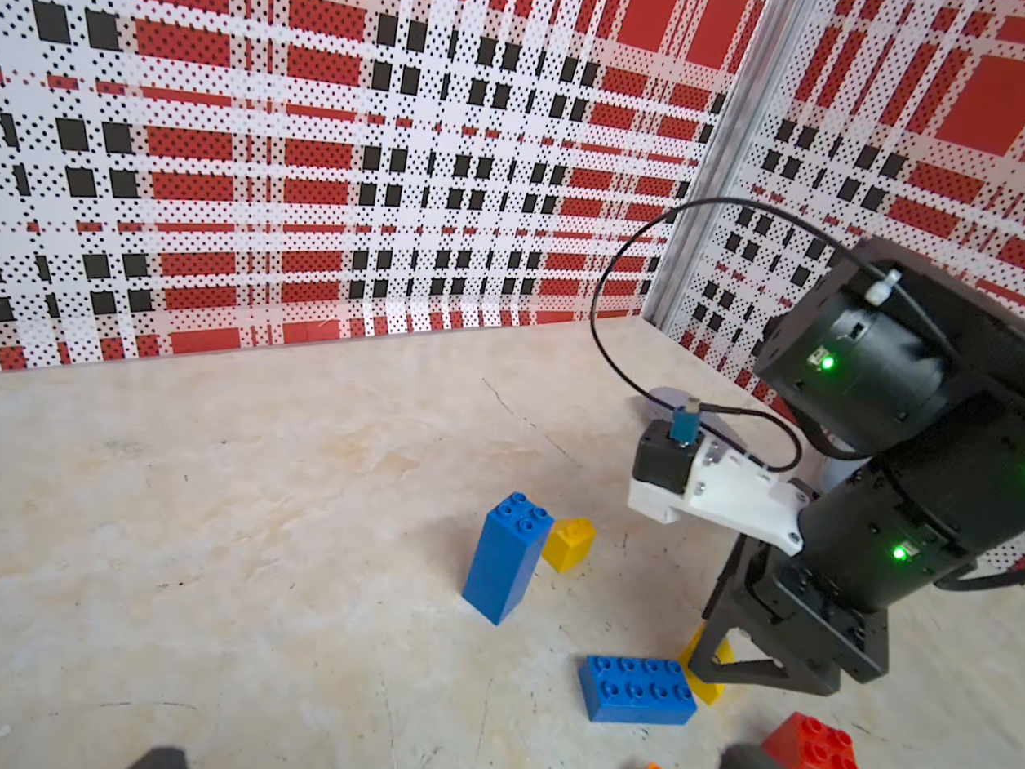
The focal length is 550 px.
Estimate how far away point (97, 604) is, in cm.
32.5
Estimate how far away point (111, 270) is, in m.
0.498
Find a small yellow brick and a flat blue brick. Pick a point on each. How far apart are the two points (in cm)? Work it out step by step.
Small yellow brick: pixel (708, 695), depth: about 35.5 cm
Flat blue brick: pixel (636, 689), depth: about 33.2 cm
Difference in the image plane: about 5.6 cm
Depth difference = 35.5 - 33.2 = 2.3 cm
Straight-line distance = sqrt(difference in the image plane^2 + depth difference^2) = sqrt(5.6^2 + 2.3^2) = 6.1 cm
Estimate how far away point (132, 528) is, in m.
0.370
